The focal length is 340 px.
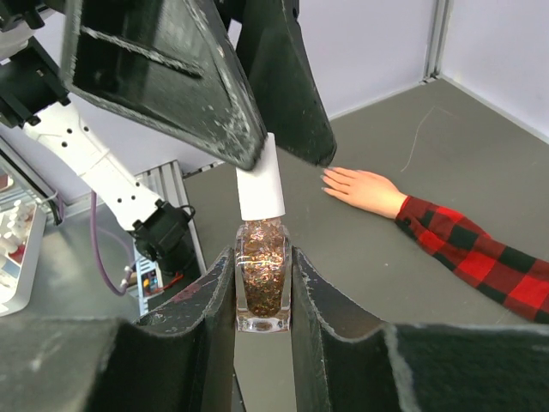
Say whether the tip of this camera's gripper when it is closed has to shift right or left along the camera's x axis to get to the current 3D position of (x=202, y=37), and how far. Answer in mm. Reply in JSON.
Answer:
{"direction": "left", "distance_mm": 20}

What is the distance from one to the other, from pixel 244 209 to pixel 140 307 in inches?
21.47

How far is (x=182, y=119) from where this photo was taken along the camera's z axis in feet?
0.391

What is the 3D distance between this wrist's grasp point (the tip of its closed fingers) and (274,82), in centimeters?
8.5

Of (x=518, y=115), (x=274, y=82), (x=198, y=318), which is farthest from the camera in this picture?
(x=518, y=115)

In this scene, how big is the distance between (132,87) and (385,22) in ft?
2.708

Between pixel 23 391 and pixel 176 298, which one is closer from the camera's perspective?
pixel 23 391

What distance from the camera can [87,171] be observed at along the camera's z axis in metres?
0.462

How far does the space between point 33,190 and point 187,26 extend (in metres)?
0.798

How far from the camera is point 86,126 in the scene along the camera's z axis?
1.514 ft

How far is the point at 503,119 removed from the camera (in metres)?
0.721

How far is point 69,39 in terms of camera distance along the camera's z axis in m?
0.118

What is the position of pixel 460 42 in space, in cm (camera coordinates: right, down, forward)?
(45.0, -40.3, 80.5)

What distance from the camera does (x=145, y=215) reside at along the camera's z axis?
506 mm

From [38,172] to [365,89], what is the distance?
817 millimetres

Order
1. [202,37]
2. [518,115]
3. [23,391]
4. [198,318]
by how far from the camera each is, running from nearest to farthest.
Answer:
[23,391] < [198,318] < [202,37] < [518,115]

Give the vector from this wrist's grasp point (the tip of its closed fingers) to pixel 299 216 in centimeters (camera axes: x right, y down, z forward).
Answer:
(5.3, -0.5, 50.6)

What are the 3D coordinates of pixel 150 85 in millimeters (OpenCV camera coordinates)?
(-46, -46, 124)

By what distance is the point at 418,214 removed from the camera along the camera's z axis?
550 millimetres

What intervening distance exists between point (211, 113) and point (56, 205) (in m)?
0.817

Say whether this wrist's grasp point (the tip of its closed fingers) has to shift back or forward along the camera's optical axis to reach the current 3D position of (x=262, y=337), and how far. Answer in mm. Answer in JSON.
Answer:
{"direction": "forward", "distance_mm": 366}

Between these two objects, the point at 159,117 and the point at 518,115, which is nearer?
the point at 159,117

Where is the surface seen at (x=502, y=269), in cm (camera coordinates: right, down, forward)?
(33.2, 8.8, 48.4)

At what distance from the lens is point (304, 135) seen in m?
0.161

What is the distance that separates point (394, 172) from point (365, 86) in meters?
0.320

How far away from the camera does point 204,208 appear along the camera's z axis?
0.721m

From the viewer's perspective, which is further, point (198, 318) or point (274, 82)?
point (274, 82)
